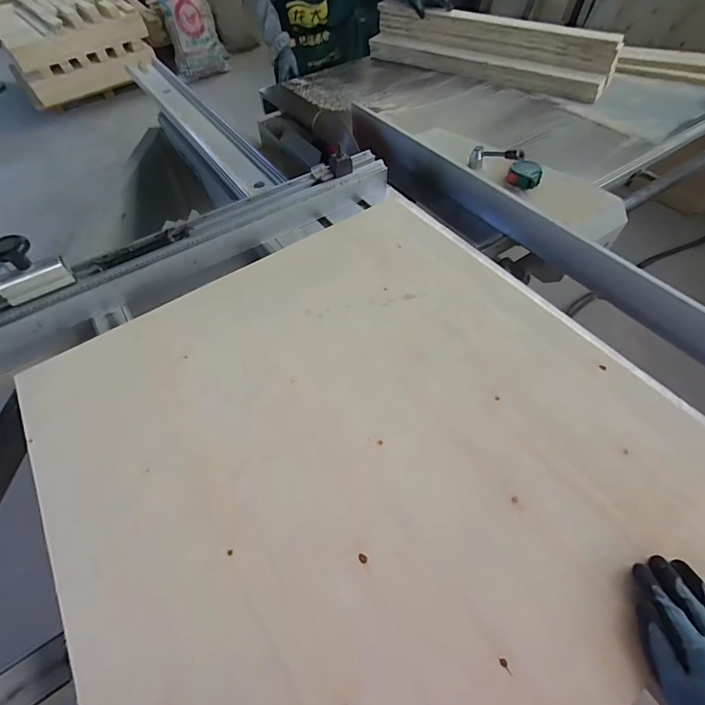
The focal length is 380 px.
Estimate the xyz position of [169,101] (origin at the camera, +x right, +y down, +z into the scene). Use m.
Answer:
(-0.678, -0.932, 1.415)

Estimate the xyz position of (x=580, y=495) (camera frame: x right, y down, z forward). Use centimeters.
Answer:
(29.1, 18.3, 48.7)

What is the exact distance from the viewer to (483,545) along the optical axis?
46.0 cm

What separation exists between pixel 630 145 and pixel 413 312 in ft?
2.50

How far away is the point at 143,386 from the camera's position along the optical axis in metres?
0.61

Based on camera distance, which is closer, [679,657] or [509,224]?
[679,657]

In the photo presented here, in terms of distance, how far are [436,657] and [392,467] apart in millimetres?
206

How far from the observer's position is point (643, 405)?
0.55 meters

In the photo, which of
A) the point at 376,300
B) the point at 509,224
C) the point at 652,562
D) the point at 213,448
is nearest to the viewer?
the point at 652,562

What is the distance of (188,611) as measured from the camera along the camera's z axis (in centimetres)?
43.8

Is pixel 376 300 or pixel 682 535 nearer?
pixel 682 535

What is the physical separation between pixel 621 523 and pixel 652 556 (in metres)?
0.04

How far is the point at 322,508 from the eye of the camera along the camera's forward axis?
496mm

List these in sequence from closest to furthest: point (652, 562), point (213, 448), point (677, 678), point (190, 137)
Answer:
1. point (677, 678)
2. point (652, 562)
3. point (213, 448)
4. point (190, 137)

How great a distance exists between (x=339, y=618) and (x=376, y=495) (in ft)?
0.47

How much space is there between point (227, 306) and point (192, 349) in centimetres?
9.7

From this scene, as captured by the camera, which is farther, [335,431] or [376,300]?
[376,300]

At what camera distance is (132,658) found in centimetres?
41.0

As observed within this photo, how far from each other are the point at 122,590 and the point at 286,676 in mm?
217

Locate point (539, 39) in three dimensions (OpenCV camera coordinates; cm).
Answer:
(51.7, -86.7, 105.6)

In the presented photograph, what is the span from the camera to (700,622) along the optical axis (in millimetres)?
389

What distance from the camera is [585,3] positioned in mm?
1733

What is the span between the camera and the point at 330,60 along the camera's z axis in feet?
4.79
